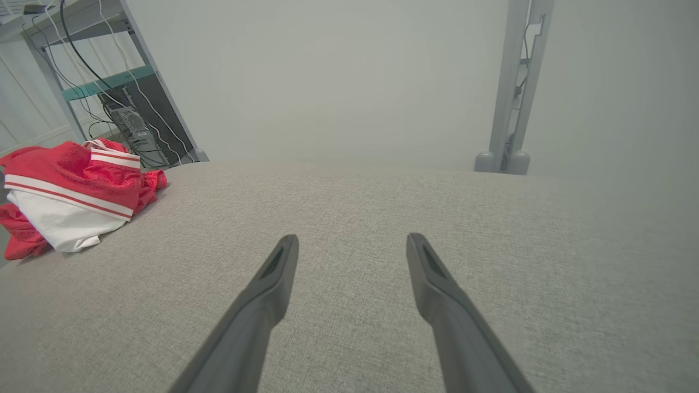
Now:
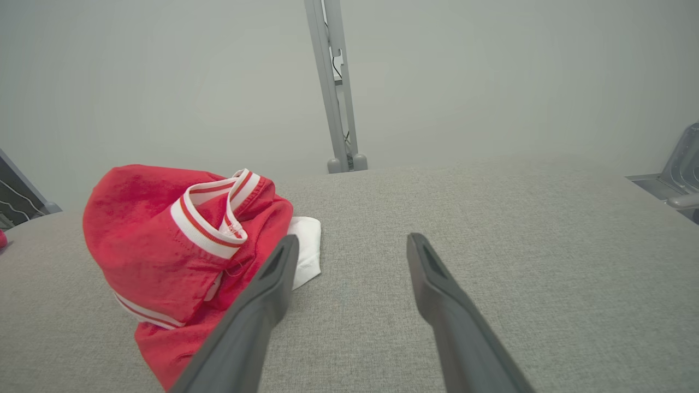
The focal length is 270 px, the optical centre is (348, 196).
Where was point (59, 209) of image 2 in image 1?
[206, 158]
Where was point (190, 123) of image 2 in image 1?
[335, 92]
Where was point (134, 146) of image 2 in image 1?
[278, 109]
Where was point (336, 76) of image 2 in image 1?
[524, 53]
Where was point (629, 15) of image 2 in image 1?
out of view
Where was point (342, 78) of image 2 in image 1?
[531, 55]
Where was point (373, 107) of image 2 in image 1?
[563, 97]
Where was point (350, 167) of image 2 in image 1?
[503, 164]
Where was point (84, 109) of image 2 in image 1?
[243, 67]
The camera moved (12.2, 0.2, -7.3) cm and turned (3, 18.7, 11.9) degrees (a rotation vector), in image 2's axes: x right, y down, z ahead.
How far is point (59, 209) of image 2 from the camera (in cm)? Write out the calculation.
Match in image 1: (206, 158)
Lens distortion: too large to triangulate
Depth by eye ≈ 83.5 cm
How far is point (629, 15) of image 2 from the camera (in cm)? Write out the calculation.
Match in image 1: out of view, so can't triangulate
Depth by eye ≈ 54.9 cm
